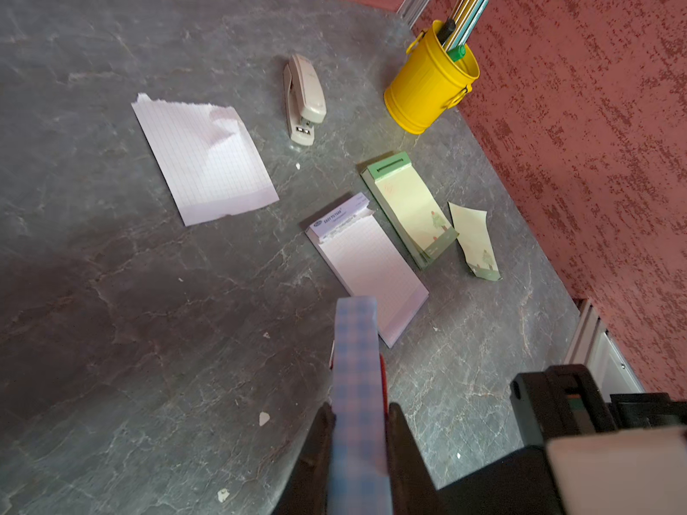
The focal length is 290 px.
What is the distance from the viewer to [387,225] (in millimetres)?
375

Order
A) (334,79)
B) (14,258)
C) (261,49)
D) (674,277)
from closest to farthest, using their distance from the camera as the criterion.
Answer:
(14,258) → (261,49) → (334,79) → (674,277)

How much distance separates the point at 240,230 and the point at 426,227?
237 mm

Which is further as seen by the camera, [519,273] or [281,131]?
[519,273]

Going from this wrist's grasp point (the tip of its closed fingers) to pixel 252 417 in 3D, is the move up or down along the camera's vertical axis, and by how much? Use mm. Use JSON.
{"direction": "down", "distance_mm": 65}

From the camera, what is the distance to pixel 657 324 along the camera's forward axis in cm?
53.2

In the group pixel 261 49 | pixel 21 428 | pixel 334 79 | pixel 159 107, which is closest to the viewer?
pixel 21 428

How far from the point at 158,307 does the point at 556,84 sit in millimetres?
710

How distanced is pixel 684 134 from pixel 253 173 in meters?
0.66

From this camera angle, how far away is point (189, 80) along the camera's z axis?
0.31 m

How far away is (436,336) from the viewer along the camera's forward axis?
35.1cm

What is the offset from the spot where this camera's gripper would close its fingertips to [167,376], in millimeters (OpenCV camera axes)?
(-129, 29, 116)

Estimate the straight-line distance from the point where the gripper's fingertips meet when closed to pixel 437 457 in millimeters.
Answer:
260

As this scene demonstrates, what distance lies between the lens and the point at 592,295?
1.956 ft

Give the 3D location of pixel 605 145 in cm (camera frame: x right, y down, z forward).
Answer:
(48.1, -19.2, 50.4)

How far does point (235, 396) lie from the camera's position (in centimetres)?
22.7

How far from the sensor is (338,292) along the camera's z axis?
30.3 cm

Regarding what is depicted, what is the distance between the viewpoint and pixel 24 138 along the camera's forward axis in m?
0.22

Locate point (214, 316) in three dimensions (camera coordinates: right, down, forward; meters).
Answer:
(-0.103, 0.045, 0.240)

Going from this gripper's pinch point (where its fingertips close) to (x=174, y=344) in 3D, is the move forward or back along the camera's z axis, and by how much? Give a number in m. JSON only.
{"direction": "forward", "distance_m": 0.125}

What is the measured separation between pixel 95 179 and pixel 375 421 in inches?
10.60

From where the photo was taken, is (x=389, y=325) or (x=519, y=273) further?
(x=519, y=273)

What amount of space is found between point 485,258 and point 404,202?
0.18 meters

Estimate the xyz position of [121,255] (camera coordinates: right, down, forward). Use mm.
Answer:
(-164, -1, 224)

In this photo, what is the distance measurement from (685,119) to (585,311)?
344 millimetres

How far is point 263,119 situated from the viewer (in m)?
0.34

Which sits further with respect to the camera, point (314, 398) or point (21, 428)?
point (314, 398)
